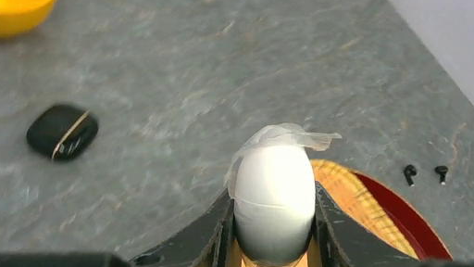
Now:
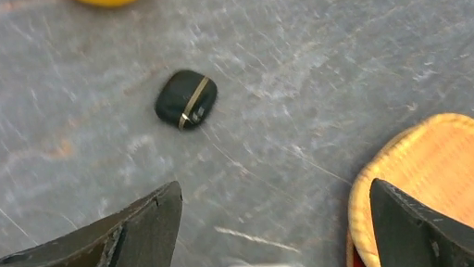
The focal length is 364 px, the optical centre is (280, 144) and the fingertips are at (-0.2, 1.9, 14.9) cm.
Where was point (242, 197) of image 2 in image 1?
[113, 230]
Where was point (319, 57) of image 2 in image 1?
[207, 104]
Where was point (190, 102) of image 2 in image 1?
[66, 134]
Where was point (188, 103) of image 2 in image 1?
[64, 135]
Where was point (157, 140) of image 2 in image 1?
[25, 170]
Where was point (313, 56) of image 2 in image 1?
[201, 103]
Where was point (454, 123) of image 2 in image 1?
[323, 168]
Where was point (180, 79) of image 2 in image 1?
[59, 111]
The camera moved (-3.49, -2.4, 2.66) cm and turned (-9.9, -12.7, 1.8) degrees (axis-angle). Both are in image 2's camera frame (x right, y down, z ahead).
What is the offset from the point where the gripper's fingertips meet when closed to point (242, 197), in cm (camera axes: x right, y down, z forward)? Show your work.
Same point in image 1: (113, 230)
Lens distortion: small
With the camera's turn undone = (113, 230) rotated by (9.9, 12.7, -1.8) degrees = (207, 165)
Disparity in x = 207 - 242 = -35 px
Pixels from centre = 207 - 280 = -73 px
Depth = (focal length × move right - pixels from centre × move ahead) / disparity = (364 × (-3.49) - (-73) × 2.66) / (-35) = (-1270.36 - (-194.18)) / (-35) = -1076.18 / (-35) = 30.7 cm
Right of the camera = (x - centre x) × depth / focal length = (242 - 280) × 30.7 / 364 = -3.2 cm
Down from the camera = (y - centre y) × depth / focal length = (197 - 144) × 30.7 / 364 = 4.5 cm
From the fingertips = (right, down, depth) - fingertips = (-3.2, 4.5, 30.7) - (-0.2, 1.9, 14.9) = (-3.0, 2.6, 15.8) cm
Between the fingers? no
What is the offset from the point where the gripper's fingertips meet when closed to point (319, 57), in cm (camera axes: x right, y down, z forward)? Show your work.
Same point in image 1: (207, 104)
Lens distortion: small
With the camera's turn undone = (207, 104) rotated by (9.9, 12.7, -1.8) degrees = (286, 41)
Disparity in x = 286 - 319 = -33 px
Pixels from centre = 286 - 280 = 6 px
Depth = (focal length × move right - pixels from centre × move ahead) / disparity = (364 × (-3.49) - 6 × 2.66) / (-33) = (-1270.36 - 15.96) / (-33) = -1286.32 / (-33) = 39.0 cm
Right of the camera = (x - centre x) × depth / focal length = (319 - 280) × 39.0 / 364 = 4.2 cm
Down from the camera = (y - centre y) × depth / focal length = (57 - 144) × 39.0 / 364 = -9.3 cm
From the fingertips = (right, down, depth) - fingertips = (4.2, -9.3, 39.0) - (-0.2, 1.9, 14.9) = (4.4, -11.2, 24.1) cm
Between the fingers? no
